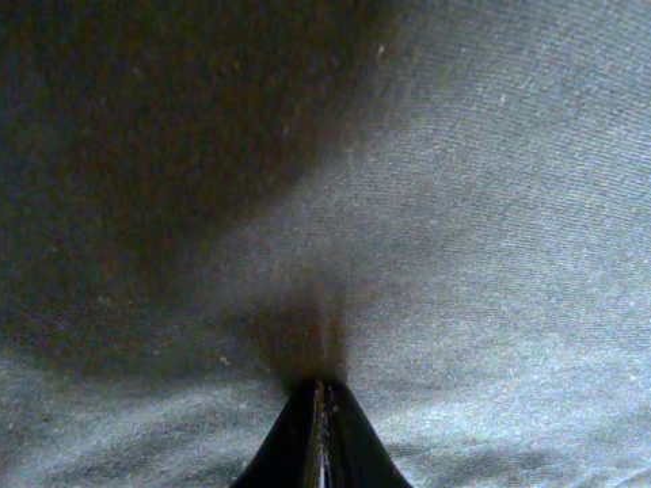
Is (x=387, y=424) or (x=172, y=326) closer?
(x=172, y=326)

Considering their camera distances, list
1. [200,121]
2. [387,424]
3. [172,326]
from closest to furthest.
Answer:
1. [200,121]
2. [172,326]
3. [387,424]

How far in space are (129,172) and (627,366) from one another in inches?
5.06

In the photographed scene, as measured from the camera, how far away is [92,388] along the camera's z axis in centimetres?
8.2

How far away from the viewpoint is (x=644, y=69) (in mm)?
64

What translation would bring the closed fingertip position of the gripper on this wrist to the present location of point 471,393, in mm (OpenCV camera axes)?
(37, 3, 13)

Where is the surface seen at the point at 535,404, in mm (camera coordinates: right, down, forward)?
(57, 44, 119)

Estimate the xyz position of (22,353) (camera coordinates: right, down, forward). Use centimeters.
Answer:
(-5.1, 1.8, 7.3)

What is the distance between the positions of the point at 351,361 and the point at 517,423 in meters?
0.06

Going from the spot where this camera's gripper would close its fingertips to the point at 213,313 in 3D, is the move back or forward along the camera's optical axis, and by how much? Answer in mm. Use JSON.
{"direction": "back", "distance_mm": 19}

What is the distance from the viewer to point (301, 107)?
0.188ft

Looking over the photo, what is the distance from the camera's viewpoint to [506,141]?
6.6 cm

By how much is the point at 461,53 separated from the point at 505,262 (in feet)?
0.14

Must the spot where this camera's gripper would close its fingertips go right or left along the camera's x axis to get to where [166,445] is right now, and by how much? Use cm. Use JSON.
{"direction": "left", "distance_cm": 3.5}

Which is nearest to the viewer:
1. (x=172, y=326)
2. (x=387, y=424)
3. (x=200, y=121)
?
(x=200, y=121)

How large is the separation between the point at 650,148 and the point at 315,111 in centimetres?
5.8

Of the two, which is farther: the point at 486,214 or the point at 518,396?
the point at 518,396

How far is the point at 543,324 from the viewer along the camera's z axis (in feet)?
0.32

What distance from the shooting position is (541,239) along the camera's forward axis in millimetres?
81

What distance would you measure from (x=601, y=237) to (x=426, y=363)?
0.04m

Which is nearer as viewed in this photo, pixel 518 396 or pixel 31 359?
pixel 31 359

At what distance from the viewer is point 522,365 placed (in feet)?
0.34

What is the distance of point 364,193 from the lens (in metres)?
0.07

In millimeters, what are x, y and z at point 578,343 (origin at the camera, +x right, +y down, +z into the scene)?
(61, 24, 105)

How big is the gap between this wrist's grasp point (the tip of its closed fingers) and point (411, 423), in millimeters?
30

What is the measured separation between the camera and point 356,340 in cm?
8.8

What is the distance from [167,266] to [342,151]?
0.105 feet
